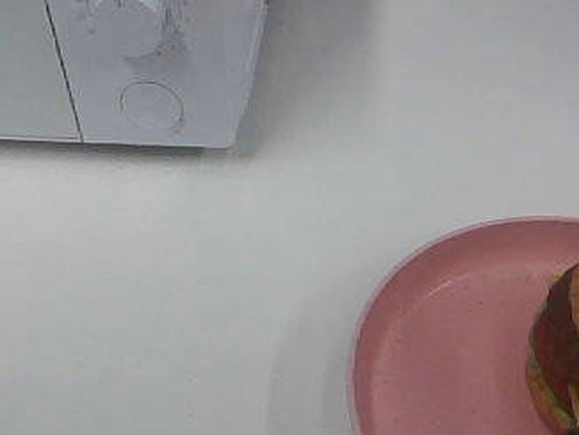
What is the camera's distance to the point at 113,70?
0.491 metres

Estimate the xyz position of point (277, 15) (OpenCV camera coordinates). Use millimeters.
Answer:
(-9, -144, 643)

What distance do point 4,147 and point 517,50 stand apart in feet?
1.104

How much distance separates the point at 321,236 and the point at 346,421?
11.8 cm

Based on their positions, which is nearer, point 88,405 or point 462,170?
point 88,405

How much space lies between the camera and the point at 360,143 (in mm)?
538

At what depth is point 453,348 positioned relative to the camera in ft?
1.391

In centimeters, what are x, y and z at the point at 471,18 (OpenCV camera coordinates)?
(12.7, -13.8, 63.0)

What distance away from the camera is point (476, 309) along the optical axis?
0.441 metres

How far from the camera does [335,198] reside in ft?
1.654

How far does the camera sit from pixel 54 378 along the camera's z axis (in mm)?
419

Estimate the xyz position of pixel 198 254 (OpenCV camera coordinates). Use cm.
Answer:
(-4.9, 2.0, 47.6)

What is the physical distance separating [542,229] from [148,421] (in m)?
0.219

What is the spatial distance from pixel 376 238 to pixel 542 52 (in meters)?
0.206

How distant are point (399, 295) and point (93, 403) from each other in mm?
155

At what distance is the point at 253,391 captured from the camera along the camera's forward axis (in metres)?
0.410

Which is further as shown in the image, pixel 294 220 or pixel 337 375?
pixel 294 220

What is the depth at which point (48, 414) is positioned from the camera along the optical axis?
0.406m

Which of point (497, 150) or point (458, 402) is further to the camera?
point (497, 150)

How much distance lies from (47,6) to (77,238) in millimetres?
122

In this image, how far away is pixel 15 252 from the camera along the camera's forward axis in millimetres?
481
